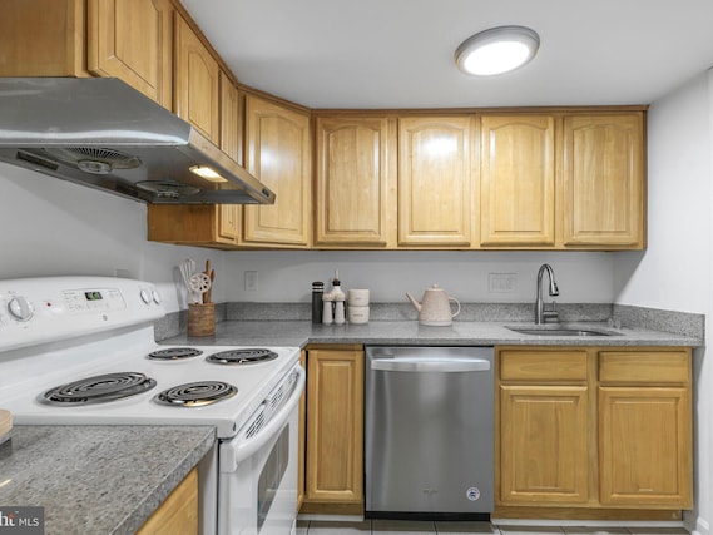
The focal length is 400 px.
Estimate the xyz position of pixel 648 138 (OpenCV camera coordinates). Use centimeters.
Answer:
(164, -72, 225)

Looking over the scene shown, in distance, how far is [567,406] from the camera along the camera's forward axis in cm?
194

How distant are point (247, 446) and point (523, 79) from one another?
1976mm

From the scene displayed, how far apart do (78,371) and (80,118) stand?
0.78 meters

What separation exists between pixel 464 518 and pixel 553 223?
1612 millimetres

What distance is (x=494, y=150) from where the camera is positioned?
7.50ft

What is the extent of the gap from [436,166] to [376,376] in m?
1.22

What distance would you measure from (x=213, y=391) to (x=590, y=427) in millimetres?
1806

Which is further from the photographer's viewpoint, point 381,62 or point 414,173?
point 414,173

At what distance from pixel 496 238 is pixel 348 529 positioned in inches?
66.4

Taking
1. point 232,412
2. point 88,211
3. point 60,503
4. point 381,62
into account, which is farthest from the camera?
point 381,62

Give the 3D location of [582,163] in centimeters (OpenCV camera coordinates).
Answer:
(127, -59, 227)

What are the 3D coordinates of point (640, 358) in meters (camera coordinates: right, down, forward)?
(1.36, 0.44, 1.92)

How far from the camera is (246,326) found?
232 cm

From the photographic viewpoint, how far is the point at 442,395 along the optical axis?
1.92 meters

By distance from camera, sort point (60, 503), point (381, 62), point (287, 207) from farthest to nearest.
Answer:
point (287, 207)
point (381, 62)
point (60, 503)

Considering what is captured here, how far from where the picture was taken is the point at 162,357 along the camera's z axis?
1.45 metres

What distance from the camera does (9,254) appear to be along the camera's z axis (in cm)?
112

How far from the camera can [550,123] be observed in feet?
7.47

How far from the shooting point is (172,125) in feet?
3.01

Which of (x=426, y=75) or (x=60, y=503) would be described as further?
(x=426, y=75)

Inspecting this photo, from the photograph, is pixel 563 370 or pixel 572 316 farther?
pixel 572 316

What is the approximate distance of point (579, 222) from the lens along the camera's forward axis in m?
2.26
